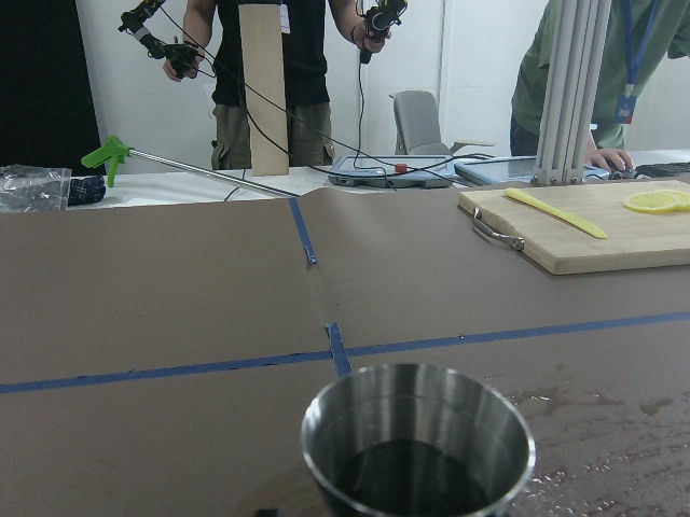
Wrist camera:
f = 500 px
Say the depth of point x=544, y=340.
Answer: 355 mm.
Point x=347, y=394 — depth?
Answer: 125 mm.
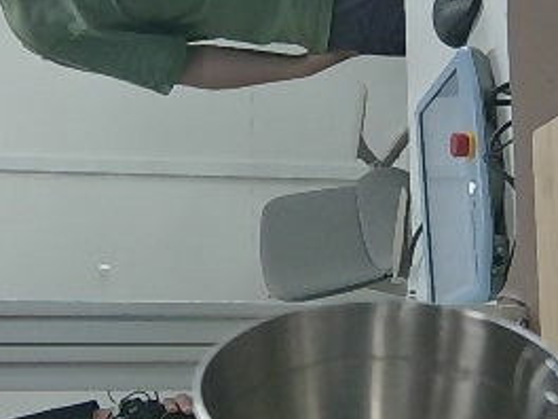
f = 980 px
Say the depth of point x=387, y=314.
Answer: 203 mm.
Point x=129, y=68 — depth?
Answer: 1747 mm.
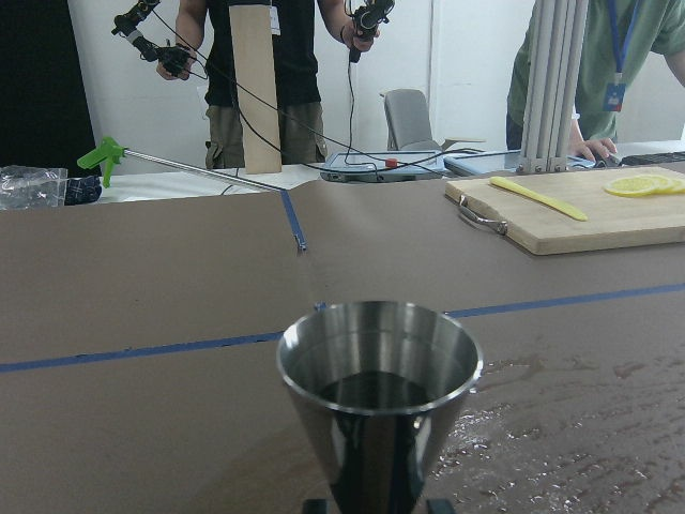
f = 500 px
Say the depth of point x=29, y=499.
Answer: 226 mm.
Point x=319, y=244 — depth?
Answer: 512 mm.
